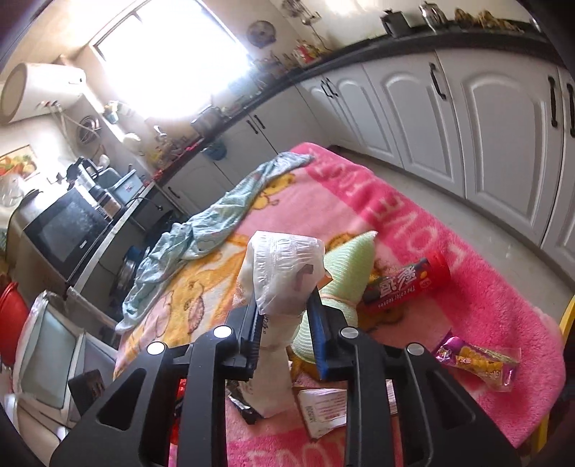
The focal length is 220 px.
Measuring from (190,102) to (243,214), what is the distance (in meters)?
1.801

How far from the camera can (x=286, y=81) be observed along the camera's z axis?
1374mm

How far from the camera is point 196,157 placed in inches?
56.81

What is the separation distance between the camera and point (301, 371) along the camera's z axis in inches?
7.99

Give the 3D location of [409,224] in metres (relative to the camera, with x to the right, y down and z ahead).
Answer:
(0.156, -0.015, 0.248)

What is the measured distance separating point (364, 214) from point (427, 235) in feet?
0.315

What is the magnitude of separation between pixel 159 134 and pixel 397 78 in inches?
65.87

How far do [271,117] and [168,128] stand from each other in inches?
40.60

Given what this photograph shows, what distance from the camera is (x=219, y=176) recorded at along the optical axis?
1.556 meters

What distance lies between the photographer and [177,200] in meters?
1.556

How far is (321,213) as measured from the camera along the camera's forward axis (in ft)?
1.195

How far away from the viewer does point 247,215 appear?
51.8cm

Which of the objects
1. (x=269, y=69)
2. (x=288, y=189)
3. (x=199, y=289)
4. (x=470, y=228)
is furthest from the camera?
(x=269, y=69)

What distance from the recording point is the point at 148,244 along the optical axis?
1.369m

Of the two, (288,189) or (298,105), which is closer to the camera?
(288,189)

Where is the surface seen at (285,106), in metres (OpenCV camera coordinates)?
(0.000, -0.966, 1.436)

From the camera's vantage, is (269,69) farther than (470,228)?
Yes

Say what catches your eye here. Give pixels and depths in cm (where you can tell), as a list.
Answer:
- purple-yellow snack packet [478,359]
- pale green cloth [349,273]: 19.4 cm
- red tube wrapper [406,287]: 18.1 cm
- white printed plastic bag [282,273]: 10.4 cm
- microwave [65,230]
